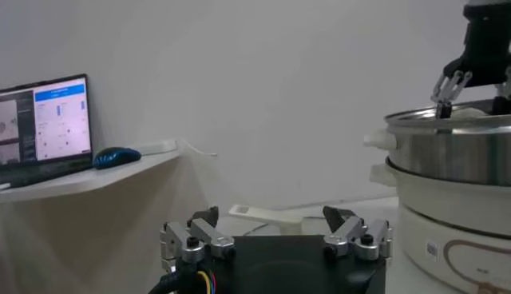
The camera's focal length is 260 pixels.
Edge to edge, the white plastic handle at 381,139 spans 31 mm.
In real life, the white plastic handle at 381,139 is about 48 mm long.
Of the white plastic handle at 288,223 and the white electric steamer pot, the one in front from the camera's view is the white electric steamer pot.
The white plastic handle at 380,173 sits 408 mm from the camera.
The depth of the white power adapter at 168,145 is 647 mm.
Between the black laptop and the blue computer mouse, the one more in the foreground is the blue computer mouse.
